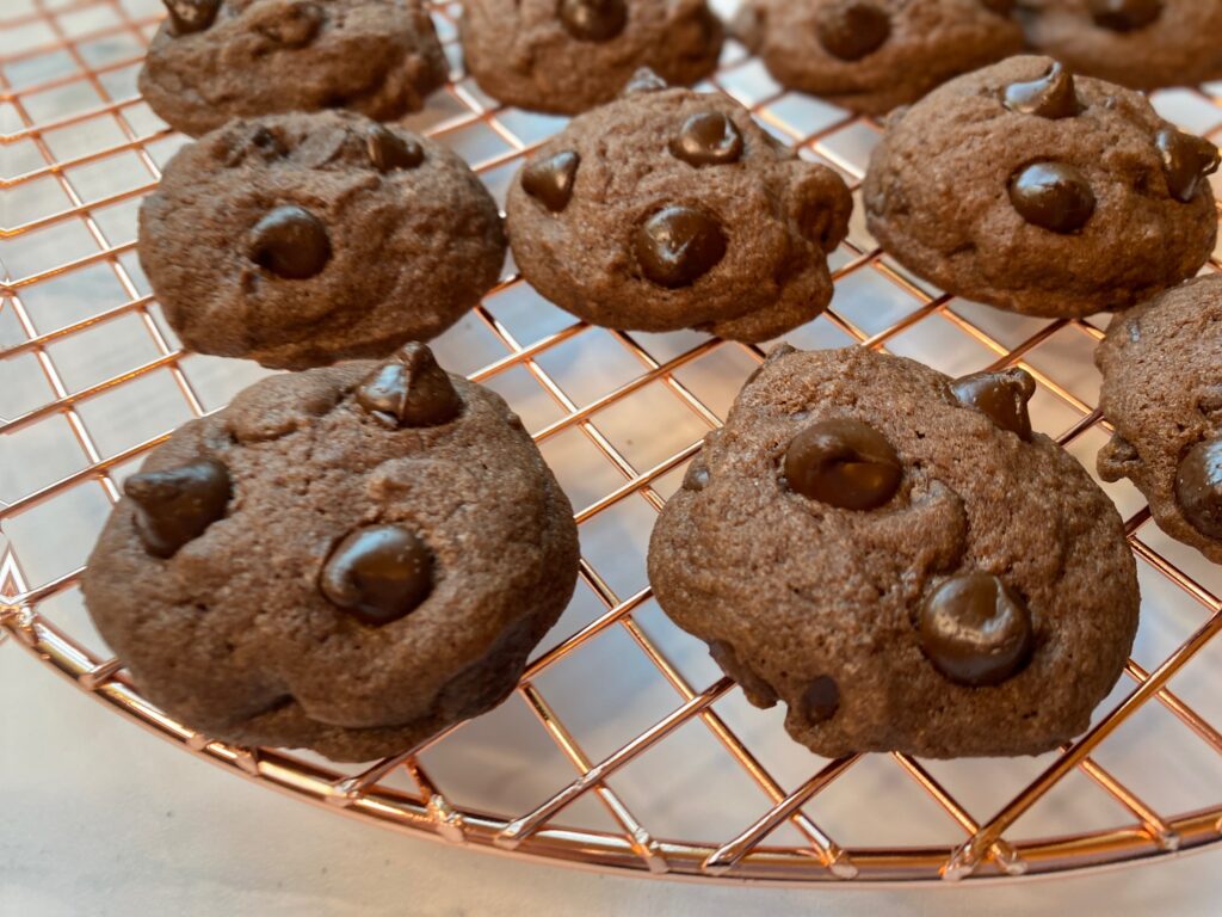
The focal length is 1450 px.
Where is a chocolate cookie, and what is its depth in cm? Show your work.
Location: (338, 560)
Edges: (96, 619), (568, 505)
Span in pixels = √((568 − 96)² + (619 − 505)²) = 486 px
Physical span ≈ 4.7 cm
Depth = focal length × physical span ÷ span in pixels = 1450 × 4.7 ÷ 486 = 14.0 cm
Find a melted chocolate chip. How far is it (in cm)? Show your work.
Location: (844, 465)
Edges: (784, 454), (902, 475)
Span in pixels = √((902 − 784)² + (475 − 454)²) = 120 px
Physical span ≈ 1.2 cm
Depth = focal length × physical span ÷ span in pixels = 1450 × 1.2 ÷ 120 = 14.5 cm
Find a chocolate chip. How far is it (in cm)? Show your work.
Location: (976, 629)
Edges: (932, 591), (1022, 669)
Span in pixels = √((1022 − 932)² + (669 − 591)²) = 119 px
Physical span ≈ 1.1 cm
Depth = focal length × physical span ÷ span in pixels = 1450 × 1.1 ÷ 119 = 13.4 cm
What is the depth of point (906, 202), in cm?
18.0
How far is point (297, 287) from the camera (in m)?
0.167
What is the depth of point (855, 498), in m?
0.142
